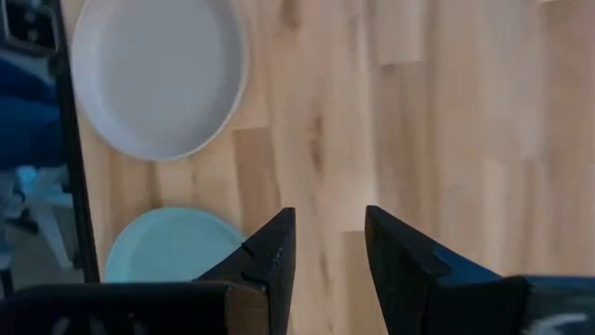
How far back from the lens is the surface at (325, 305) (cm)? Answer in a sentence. Its depth is about 28.9 cm.
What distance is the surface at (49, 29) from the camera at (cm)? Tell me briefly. 30.7 cm from the camera.
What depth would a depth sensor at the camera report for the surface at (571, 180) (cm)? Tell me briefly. Roughly 23.5 cm from the viewpoint.
